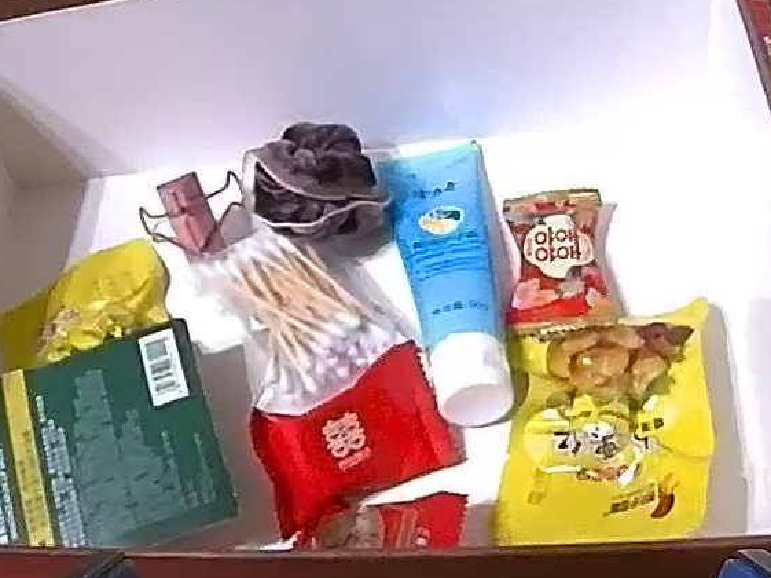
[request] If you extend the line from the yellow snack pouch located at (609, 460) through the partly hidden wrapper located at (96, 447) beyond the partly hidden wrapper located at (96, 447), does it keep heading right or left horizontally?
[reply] Left.
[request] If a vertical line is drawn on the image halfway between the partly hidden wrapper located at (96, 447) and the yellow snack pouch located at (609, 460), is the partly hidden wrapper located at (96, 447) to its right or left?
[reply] Left.
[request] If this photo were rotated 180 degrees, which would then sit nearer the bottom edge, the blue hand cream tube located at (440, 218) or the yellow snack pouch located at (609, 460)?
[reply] The blue hand cream tube.
